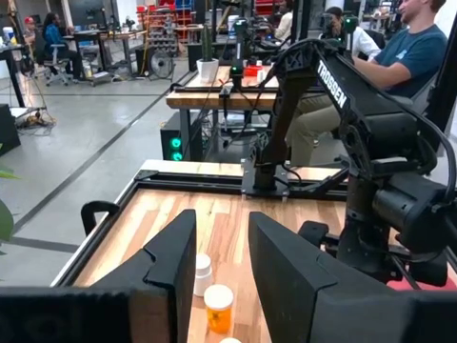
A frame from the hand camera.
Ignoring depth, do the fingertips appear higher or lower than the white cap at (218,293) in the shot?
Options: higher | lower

higher

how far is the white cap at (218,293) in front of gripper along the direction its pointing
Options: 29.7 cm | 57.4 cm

29.7 cm

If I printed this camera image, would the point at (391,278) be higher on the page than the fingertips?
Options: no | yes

no

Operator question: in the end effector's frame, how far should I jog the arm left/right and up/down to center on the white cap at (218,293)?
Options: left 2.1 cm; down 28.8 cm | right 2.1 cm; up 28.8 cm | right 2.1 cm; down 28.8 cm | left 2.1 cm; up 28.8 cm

right 2.1 cm; down 28.8 cm

